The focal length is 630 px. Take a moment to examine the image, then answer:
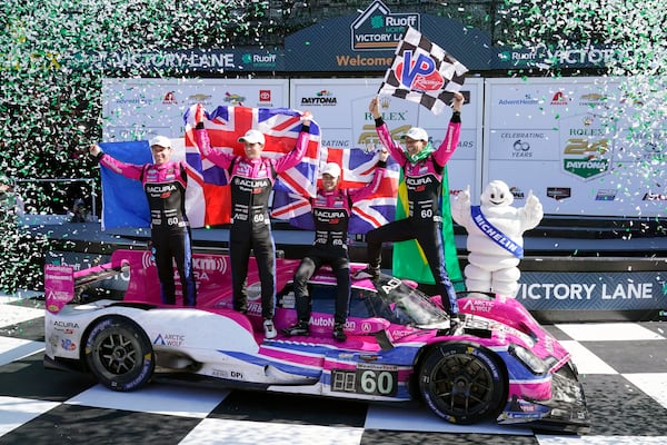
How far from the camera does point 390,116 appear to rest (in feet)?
39.0

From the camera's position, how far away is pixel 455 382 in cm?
389

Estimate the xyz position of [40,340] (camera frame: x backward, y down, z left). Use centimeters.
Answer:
(-582, 109, 270)

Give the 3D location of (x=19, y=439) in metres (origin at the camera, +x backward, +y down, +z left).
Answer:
(-3.61, 1.24, 1.80)

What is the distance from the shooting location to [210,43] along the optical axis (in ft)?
42.5

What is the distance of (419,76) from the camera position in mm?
5352

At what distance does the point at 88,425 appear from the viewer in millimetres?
3840

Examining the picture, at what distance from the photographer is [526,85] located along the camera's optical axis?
11570mm

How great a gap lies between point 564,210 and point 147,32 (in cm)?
915

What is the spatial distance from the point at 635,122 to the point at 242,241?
9.35 m

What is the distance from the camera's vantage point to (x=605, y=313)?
6855 millimetres

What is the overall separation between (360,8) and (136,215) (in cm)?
994

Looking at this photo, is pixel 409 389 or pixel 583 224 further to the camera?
pixel 583 224

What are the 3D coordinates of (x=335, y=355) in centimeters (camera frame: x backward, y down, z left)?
(-411, 86, -1)

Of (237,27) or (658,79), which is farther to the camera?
(237,27)

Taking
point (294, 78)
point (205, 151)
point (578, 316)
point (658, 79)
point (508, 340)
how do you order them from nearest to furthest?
point (508, 340) → point (205, 151) → point (578, 316) → point (658, 79) → point (294, 78)

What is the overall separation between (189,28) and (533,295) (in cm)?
838

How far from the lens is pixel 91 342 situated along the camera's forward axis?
4.45 metres

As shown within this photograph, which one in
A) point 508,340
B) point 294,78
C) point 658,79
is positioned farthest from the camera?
point 294,78

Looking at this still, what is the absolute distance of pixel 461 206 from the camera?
18.9ft

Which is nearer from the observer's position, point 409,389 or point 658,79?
point 409,389

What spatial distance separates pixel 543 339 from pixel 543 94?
8.19 meters

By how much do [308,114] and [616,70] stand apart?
26.4 feet
